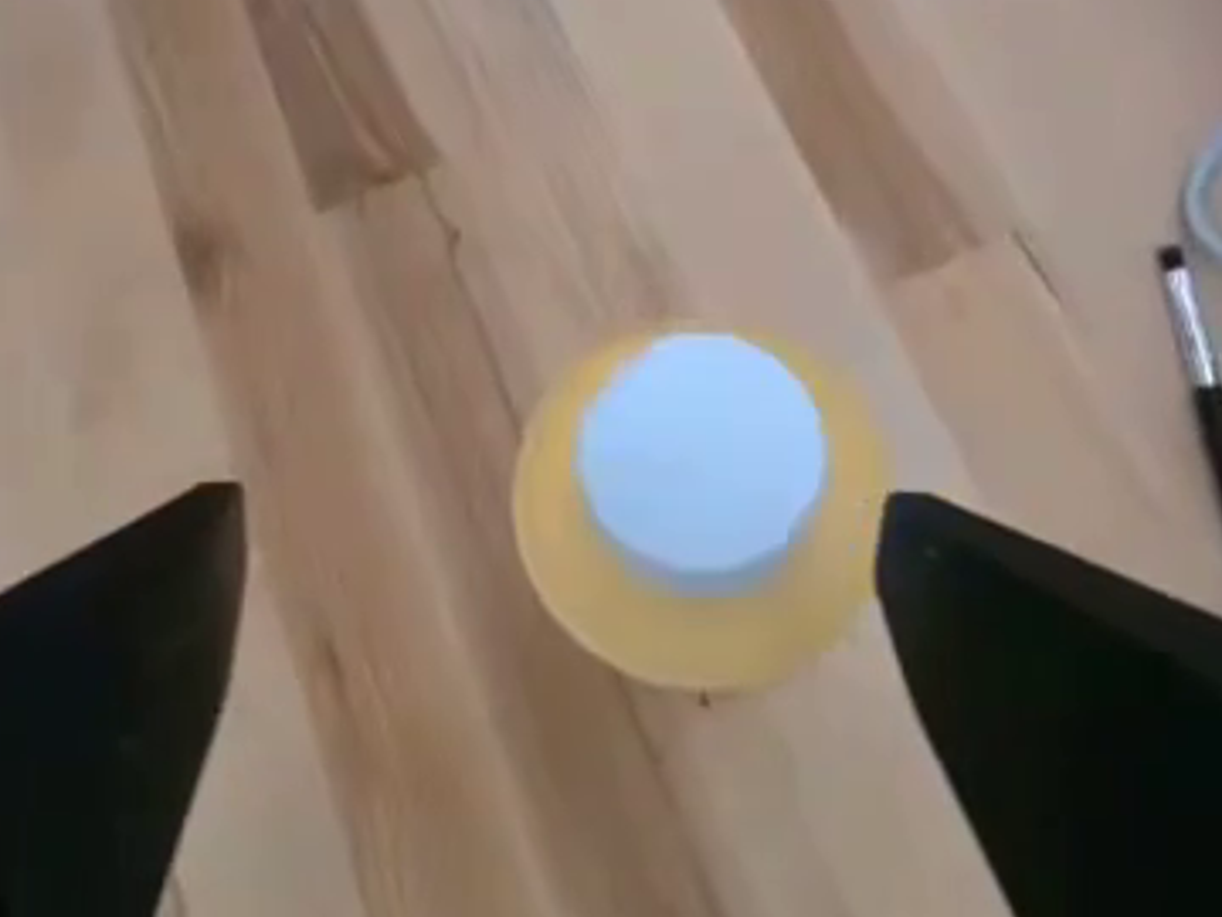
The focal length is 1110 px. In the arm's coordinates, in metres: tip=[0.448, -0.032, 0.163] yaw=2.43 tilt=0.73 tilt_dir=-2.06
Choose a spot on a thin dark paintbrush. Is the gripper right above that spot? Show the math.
Thin dark paintbrush: at (1216, 439)
Where the gripper would land: (597, 581)
Offset right in the image ≈ 0.137 m
Offset up in the image ≈ 0.048 m
Image right, in the arm's axes = (cos(yaw), sin(yaw)) = (cos(2.43), sin(2.43)) = (-0.757, 0.653)
Image up, in the arm's axes = (-sin(yaw), cos(yaw)) = (-0.653, -0.757)
Move = offset right × image right + offset up × image up = 0.137 × (-0.757, 0.653) + 0.048 × (-0.653, -0.757) = (-0.135, 0.053) m
Goal = tip + move = (0.448, -0.032) + (-0.135, 0.053) = (0.313, 0.021) m
Distance to move = √((-0.135)² + 0.053²) = 0.145 m
Lined up (within 0.02 m)? 0.145 ≥ 0.02, so no
